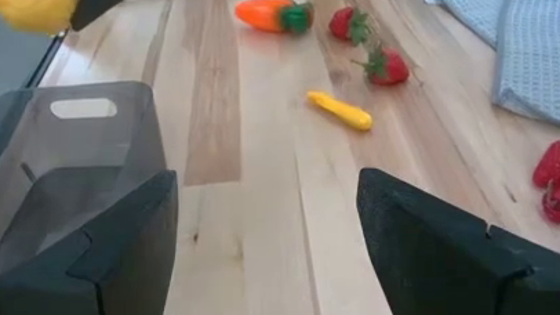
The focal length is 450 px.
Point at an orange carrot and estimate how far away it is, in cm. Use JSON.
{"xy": [272, 14], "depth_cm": 49.3}
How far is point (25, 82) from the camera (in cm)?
52.5
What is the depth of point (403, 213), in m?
0.083
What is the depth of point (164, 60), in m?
0.510
